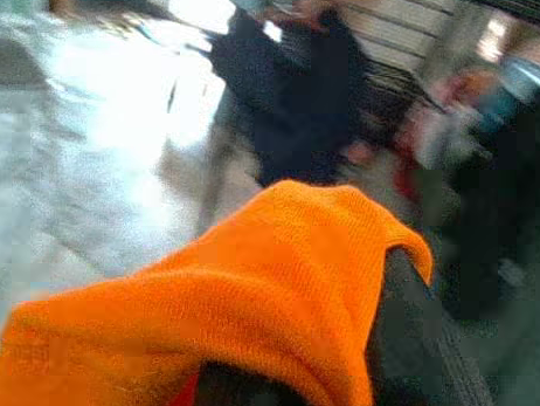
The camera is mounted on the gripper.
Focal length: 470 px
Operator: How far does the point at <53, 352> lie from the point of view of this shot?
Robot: The point at <53, 352> sits about 0.075 m away.
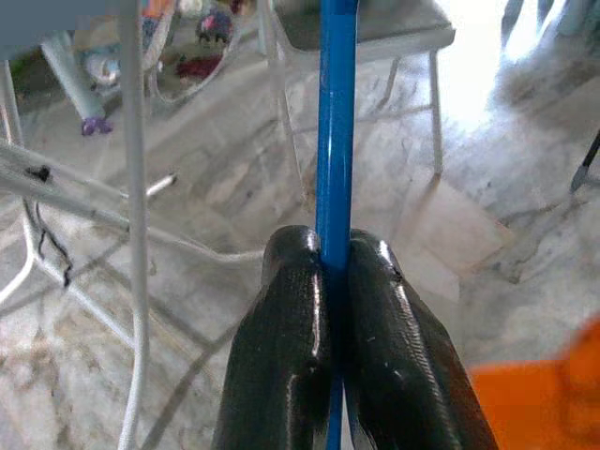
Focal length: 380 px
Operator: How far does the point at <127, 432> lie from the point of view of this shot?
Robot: The point at <127, 432> sits about 0.656 m away.
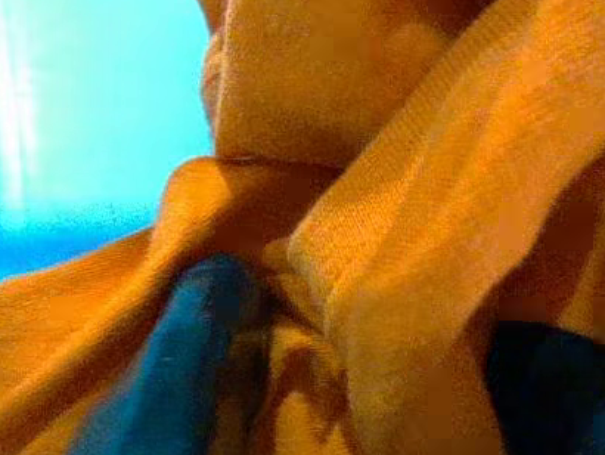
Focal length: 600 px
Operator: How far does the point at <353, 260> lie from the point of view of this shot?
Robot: The point at <353, 260> sits about 0.064 m away.
